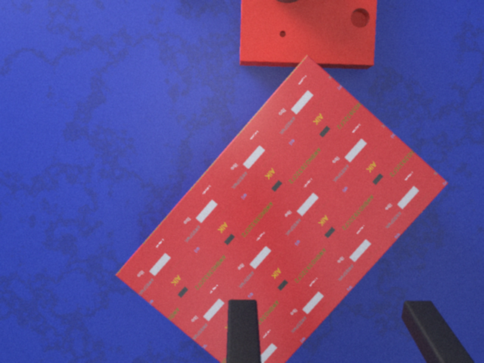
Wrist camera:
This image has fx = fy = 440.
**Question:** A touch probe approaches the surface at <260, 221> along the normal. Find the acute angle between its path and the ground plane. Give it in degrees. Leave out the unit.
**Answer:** 90

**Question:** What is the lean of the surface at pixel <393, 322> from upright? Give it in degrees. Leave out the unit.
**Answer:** 90

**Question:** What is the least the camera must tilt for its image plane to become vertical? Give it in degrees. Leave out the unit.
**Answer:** 85

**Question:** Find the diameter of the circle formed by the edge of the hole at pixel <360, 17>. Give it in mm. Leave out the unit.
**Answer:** 17

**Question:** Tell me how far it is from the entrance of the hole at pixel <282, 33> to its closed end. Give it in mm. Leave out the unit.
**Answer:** 6

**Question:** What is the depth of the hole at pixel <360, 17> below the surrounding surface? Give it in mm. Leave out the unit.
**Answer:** 11

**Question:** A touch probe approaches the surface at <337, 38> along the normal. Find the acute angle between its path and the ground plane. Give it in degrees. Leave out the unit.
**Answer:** 90

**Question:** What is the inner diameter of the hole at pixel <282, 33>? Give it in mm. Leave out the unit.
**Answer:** 6

